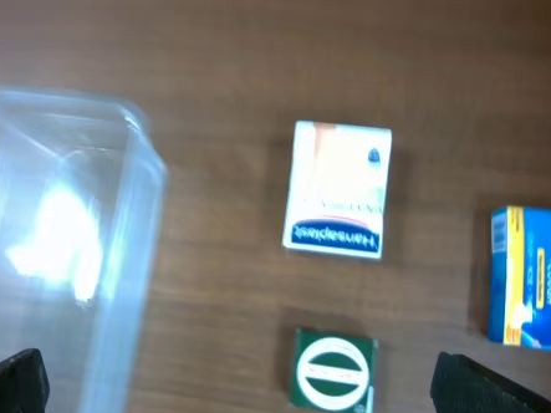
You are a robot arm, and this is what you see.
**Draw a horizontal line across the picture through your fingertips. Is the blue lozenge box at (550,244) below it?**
no

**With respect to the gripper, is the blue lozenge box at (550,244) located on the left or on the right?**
right

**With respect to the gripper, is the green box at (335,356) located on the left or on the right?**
right

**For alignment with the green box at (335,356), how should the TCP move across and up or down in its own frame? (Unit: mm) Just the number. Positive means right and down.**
68, 164

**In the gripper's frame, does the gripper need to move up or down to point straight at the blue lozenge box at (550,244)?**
down

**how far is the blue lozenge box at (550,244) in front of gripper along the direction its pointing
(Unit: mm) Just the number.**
219

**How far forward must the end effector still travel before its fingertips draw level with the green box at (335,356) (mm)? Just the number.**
182

